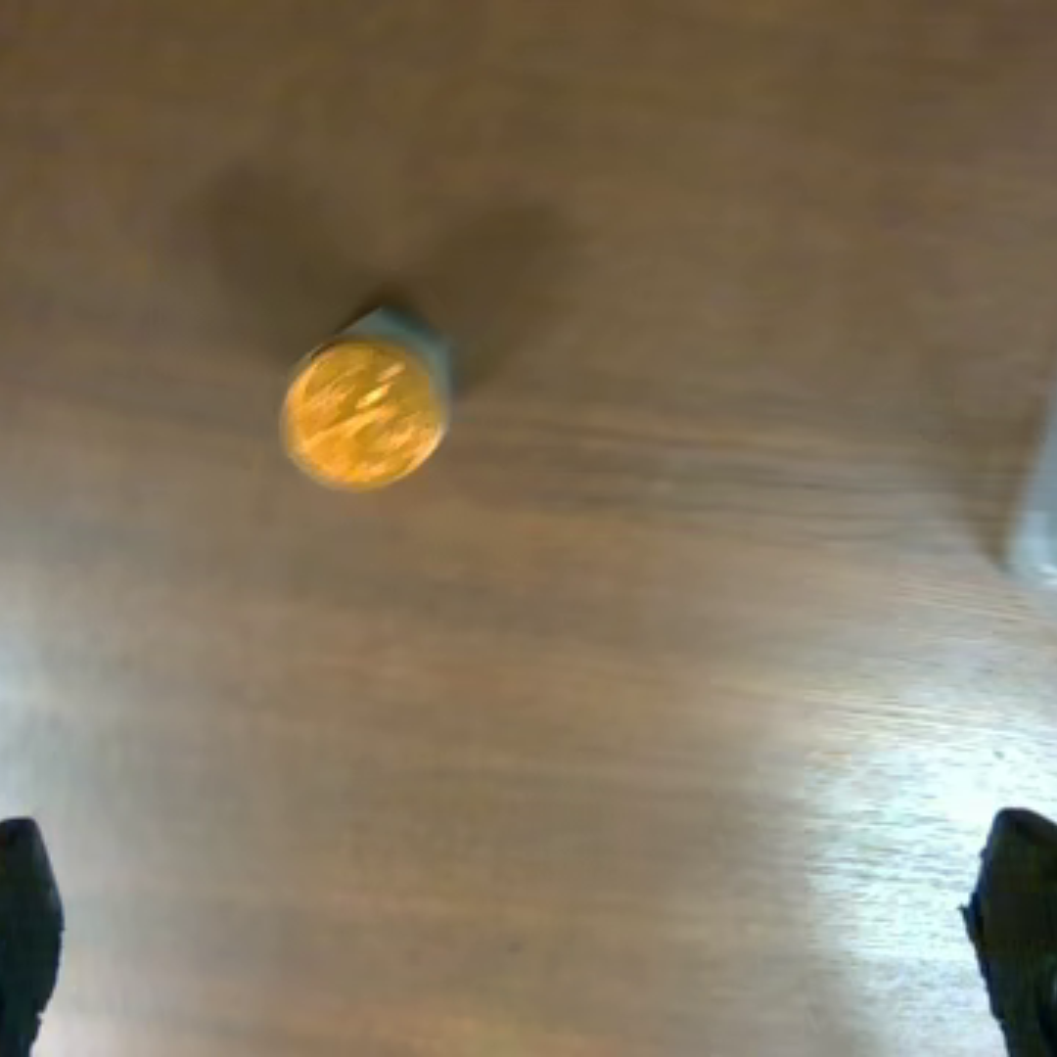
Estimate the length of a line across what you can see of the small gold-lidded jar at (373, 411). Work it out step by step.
Actual span ≈ 3.9 cm
Edge pixels: (329, 344), (413, 471)
Span in pixels = √((413 - 329)² + (471 - 344)²) = 152 px
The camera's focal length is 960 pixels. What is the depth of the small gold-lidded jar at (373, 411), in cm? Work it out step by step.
Depth = focal length × actual span / span in pixels = 960 × 3.9 / 152 = 24.6 cm
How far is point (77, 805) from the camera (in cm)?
34.3
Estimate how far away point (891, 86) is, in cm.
27.1
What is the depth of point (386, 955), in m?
0.368
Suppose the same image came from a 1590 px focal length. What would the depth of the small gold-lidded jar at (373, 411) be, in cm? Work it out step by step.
Depth = focal length × actual span / span in pixels = 1590 × 3.9 / 152 = 40.8 cm
